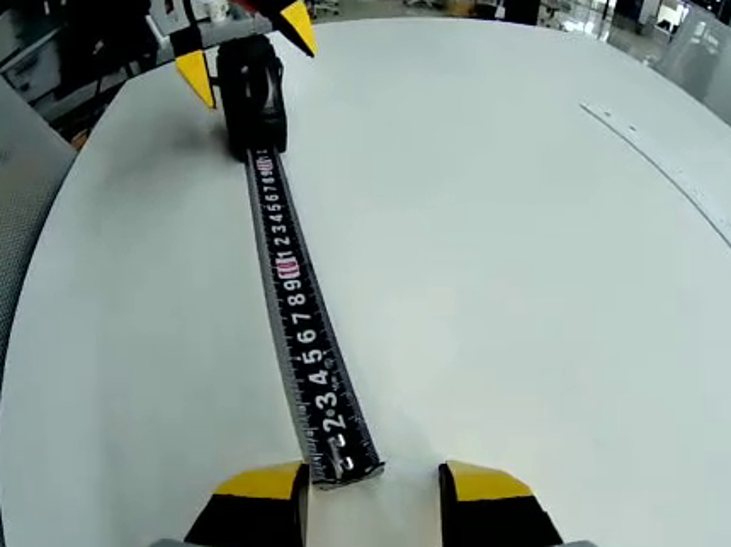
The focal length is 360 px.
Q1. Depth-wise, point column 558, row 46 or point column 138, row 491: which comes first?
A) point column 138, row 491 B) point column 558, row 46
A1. A)

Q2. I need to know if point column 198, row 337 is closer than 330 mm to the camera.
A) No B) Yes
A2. B)

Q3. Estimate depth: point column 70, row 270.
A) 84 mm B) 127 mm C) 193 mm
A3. C)

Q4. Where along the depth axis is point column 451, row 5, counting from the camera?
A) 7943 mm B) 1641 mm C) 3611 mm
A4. C)

